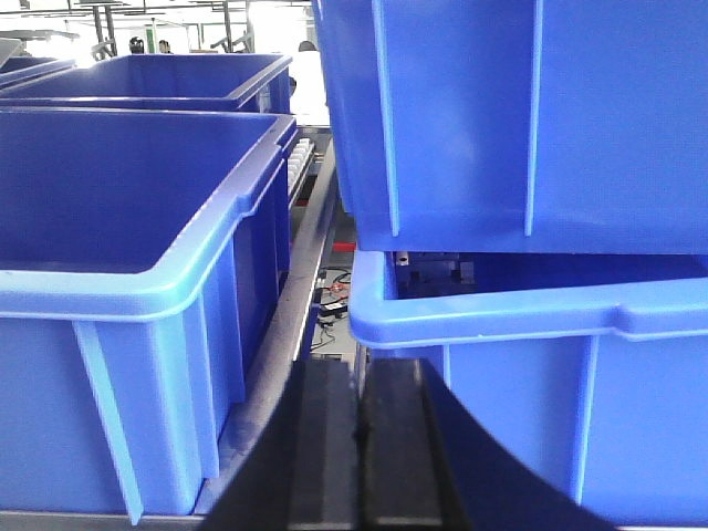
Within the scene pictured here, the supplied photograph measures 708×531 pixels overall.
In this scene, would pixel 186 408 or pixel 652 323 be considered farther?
pixel 186 408

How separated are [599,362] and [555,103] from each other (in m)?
0.120

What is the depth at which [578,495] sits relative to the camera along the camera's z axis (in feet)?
0.939

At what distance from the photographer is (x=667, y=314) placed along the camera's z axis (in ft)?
0.735

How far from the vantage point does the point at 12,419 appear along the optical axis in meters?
0.274

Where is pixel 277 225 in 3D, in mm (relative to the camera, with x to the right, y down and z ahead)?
(-78, -23, 558)

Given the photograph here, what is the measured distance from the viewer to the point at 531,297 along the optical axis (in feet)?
0.790

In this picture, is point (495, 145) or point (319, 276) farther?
point (319, 276)

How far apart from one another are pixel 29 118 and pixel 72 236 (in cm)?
12.5

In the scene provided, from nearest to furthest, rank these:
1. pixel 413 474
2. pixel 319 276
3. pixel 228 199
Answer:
1. pixel 413 474
2. pixel 228 199
3. pixel 319 276

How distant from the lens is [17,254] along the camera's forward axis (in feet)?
1.958

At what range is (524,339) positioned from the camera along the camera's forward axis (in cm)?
24.8

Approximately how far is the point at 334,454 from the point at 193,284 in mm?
185

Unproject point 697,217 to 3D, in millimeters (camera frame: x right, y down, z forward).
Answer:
(171, -15, 274)

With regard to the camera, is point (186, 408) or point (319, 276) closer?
point (186, 408)

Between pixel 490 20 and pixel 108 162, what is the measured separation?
0.435 metres

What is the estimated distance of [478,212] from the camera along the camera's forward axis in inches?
11.15

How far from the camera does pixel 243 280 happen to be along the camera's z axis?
397 mm

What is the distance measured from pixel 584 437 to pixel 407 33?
0.211 m

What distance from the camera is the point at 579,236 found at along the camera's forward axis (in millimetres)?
282

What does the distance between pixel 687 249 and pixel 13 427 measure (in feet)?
1.154

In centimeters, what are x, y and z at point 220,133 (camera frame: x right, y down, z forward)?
(-12.8, -11.0, 52.8)

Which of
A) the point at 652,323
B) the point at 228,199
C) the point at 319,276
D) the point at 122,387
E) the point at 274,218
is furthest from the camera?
the point at 319,276
